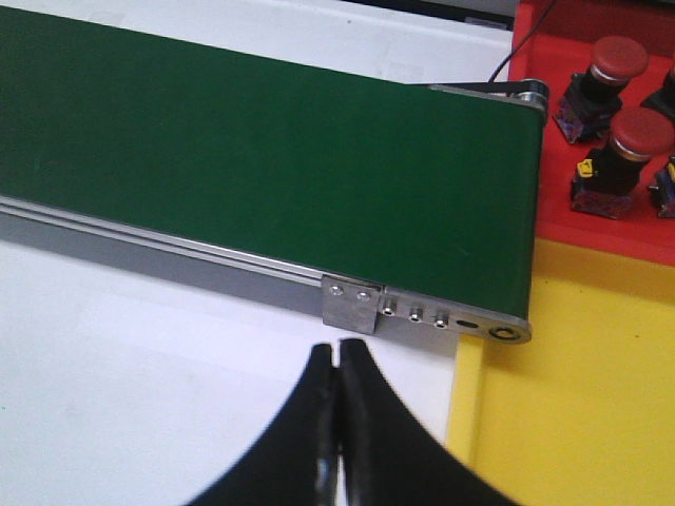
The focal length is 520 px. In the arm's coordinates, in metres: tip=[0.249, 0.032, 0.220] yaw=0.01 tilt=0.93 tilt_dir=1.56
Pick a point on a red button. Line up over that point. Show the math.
Red button: at (619, 57)
Spot straight below the gripper: (338, 498)
Offset right in the picture: about 0.195 m
Offset up in the picture: about 0.260 m
Picture right, in the arm's axes = (cos(yaw), sin(yaw)) = (cos(0.01), sin(0.01)) = (1.000, 0.010)
Picture up, in the arm's axes = (-sin(yaw), cos(yaw)) = (-0.010, 1.000)
Move = offset right * picture right + offset up * picture up = 0.195 * (1.000, 0.010) + 0.260 * (-0.010, 1.000) = (0.192, 0.262) m
New position = tip + move = (0.249, 0.032) + (0.192, 0.262) = (0.441, 0.294) m
Distance to move = sqrt(0.192^2 + 0.262^2) = 0.325 m
Lined up to begin with (within 0.02 m)? 0.325 >= 0.02, so no
